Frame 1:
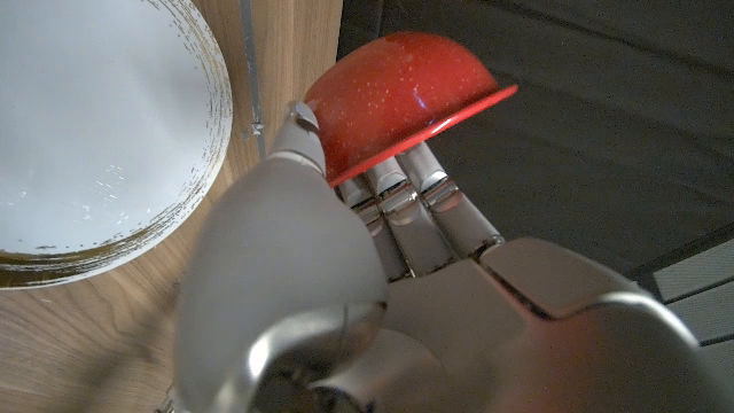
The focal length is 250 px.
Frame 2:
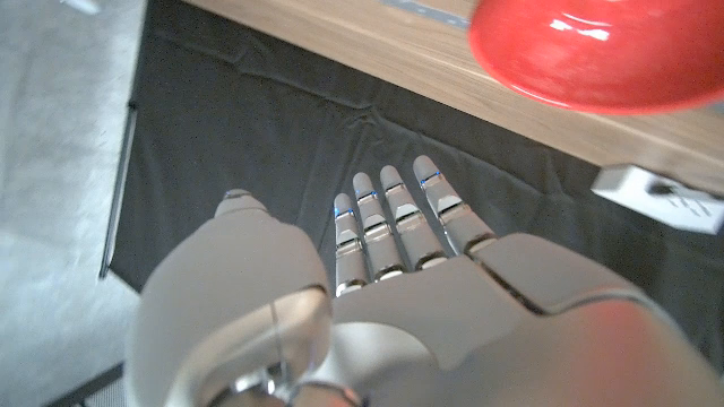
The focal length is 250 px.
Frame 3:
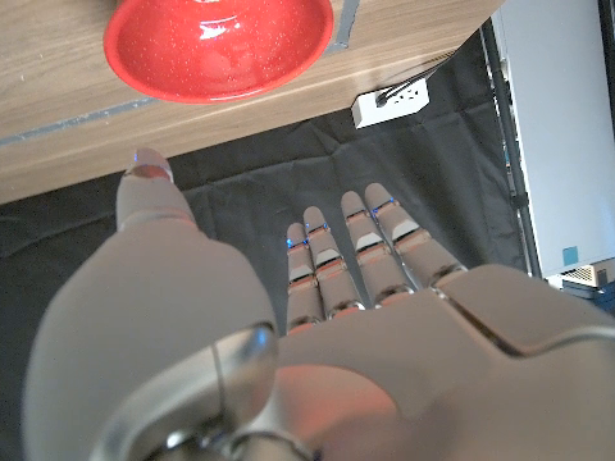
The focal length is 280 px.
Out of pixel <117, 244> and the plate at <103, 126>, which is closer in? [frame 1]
the plate at <103, 126>
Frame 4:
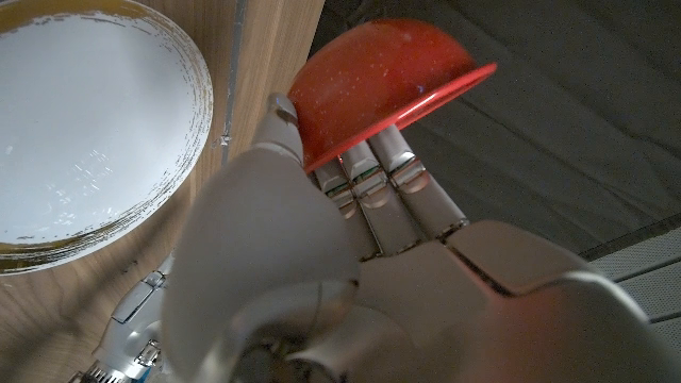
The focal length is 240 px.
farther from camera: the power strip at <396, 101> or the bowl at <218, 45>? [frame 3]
the power strip
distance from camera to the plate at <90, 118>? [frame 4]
8.3 in
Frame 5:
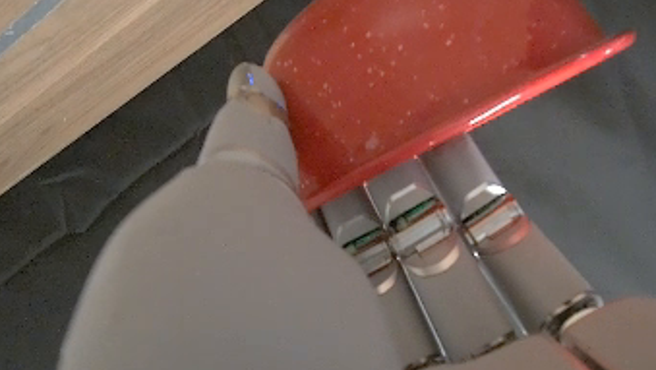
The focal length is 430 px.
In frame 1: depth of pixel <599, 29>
15.1 in
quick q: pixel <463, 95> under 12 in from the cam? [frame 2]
no
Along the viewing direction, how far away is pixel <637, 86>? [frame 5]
20.4 in
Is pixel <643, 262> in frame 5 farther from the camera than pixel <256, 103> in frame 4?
yes
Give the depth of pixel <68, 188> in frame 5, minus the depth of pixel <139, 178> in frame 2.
-4.9 in
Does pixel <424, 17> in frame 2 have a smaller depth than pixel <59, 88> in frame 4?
no
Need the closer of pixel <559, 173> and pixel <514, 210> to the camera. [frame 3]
pixel <514, 210>
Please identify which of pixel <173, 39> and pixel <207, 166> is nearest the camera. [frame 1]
pixel <173, 39>
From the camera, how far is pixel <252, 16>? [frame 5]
23.4 in
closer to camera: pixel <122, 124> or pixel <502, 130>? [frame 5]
pixel <502, 130>
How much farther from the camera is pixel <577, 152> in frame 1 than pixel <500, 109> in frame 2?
3.1 in
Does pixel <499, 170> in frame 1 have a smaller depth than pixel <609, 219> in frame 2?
no
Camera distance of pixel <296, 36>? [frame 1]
15.5 in
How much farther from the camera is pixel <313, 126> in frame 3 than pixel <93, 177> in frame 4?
14.7 in
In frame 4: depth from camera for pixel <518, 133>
19.7 in
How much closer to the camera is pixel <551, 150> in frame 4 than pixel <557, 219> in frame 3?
29.5 in
